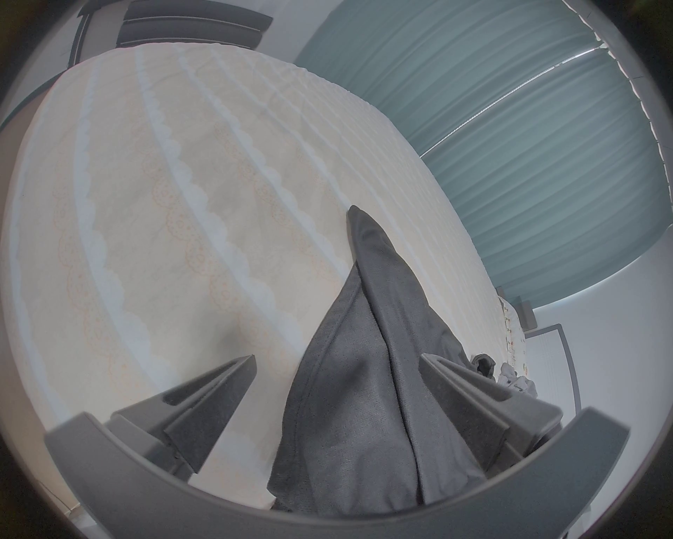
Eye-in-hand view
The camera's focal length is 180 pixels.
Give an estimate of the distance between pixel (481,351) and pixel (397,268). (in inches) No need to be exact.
17 in
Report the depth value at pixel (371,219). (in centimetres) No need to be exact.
21 cm
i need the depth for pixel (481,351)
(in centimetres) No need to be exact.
38 cm
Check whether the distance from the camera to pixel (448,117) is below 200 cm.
Yes
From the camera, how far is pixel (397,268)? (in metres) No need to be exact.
0.20 m
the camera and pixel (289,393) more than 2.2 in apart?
Yes
